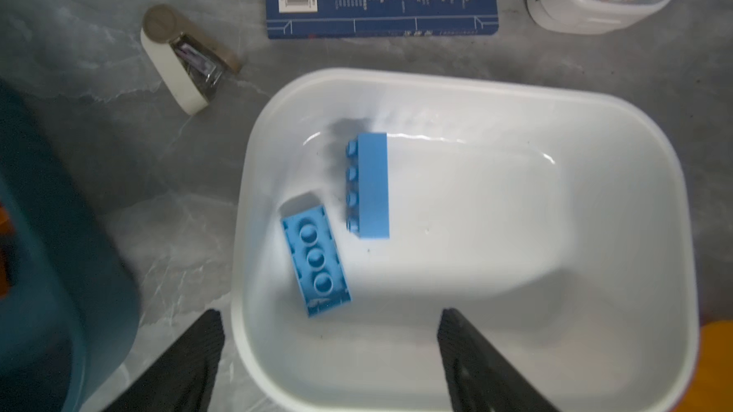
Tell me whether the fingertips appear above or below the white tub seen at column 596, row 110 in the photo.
below
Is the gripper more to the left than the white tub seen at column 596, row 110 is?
yes
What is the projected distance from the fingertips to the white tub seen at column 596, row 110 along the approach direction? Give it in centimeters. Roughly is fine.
roughly 10 cm
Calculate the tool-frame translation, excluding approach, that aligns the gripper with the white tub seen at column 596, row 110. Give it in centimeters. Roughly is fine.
right: 16 cm, up: 4 cm
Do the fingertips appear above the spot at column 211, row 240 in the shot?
no
